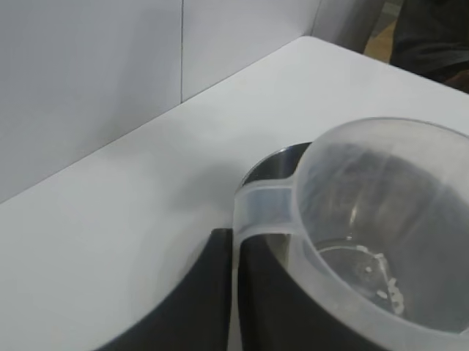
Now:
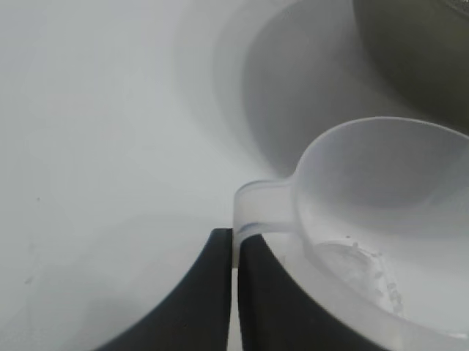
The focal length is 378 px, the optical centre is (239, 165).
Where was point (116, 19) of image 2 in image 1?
[92, 234]
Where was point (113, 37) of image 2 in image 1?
[86, 251]
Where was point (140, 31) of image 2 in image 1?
[107, 244]
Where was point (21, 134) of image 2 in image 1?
out of view
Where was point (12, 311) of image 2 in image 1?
out of view
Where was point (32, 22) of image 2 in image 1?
[30, 238]
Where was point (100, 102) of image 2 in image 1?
[67, 312]
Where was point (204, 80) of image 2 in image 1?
[147, 290]
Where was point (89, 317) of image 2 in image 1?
out of view
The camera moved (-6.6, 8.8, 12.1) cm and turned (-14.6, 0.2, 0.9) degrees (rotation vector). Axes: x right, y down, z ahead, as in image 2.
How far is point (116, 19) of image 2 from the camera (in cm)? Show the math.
Match in image 1: (92, 234)
Lens distortion: small
Without the rotation = (92, 234) rotated by (14.6, -0.2, -0.9) degrees = (93, 139)
Parallax in y = 139 − 19 = 120 px
Pixels from centre = 139 − 165 = -26 px
Depth = (focal length × move down − pixels from centre × move ahead) / parallax = (378 × 8.8 − (-26) × 12.1) / 120 = (3326.4 − (-314.6)) / 120 = 3641 / 120 = 30.3 cm
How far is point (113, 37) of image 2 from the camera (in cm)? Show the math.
Match in image 1: (86, 251)
Lens distortion: small
Without the rotation = (86, 251) rotated by (14.6, -0.2, -0.9) degrees = (89, 156)
Parallax in y = 156 − 37 = 119 px
Pixels from centre = 156 − 165 = -9 px
Depth = (focal length × move down − pixels from centre × move ahead) / parallax = (378 × 8.8 − (-9) × 12.1) / 119 = (3326.4 − (-108.9)) / 119 = 3435.3 / 119 = 28.9 cm
